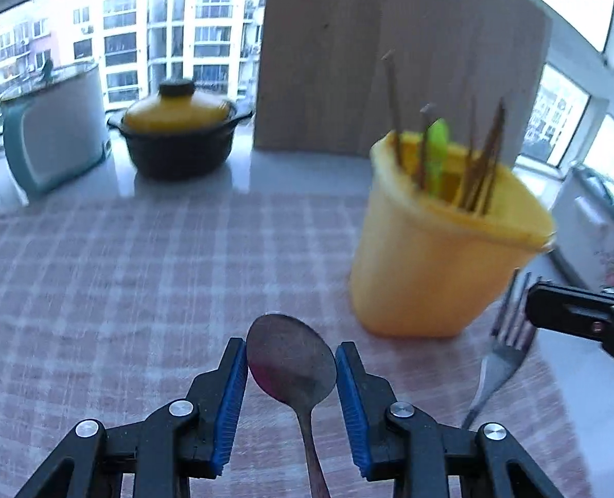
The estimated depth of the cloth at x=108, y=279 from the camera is 24.1 cm.
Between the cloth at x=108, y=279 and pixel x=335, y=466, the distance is 23.9 cm.
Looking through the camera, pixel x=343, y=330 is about 24.6 cm away.
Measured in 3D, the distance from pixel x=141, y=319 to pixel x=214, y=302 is 6.2 cm.
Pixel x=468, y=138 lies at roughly 50.2 cm from the camera.
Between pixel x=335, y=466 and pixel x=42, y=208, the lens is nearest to pixel x=335, y=466.
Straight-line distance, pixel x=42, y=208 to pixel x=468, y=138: 67.3 cm.
